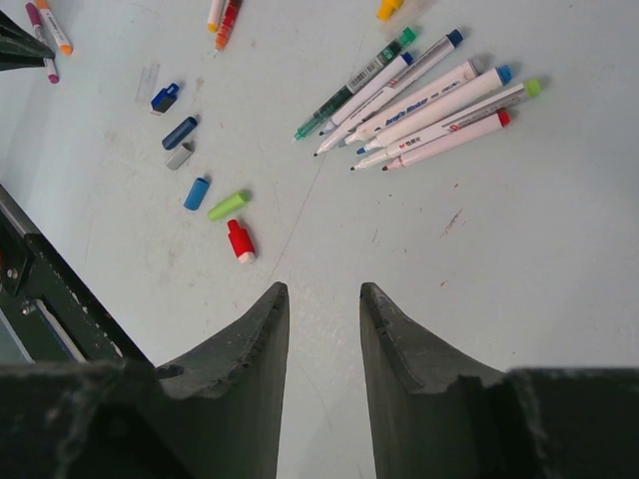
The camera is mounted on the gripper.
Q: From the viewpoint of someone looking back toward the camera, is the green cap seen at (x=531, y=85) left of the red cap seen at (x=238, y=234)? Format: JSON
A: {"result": "yes"}
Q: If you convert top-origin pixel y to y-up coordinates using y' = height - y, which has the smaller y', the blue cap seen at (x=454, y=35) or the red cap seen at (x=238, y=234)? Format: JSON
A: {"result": "the red cap"}
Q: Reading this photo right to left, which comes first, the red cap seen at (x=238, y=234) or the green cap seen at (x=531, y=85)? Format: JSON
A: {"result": "the green cap"}
